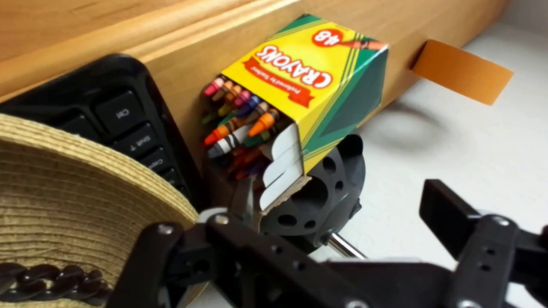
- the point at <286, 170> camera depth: 20 cm.
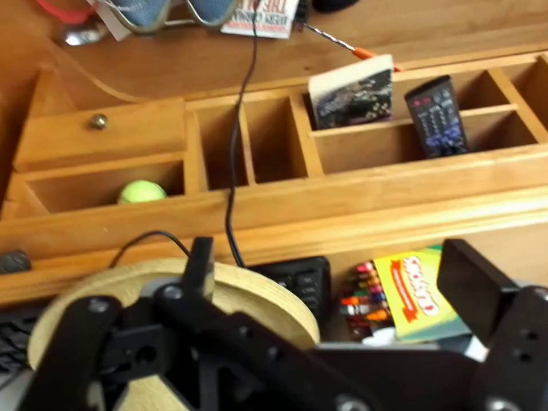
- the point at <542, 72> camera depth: 59 cm.
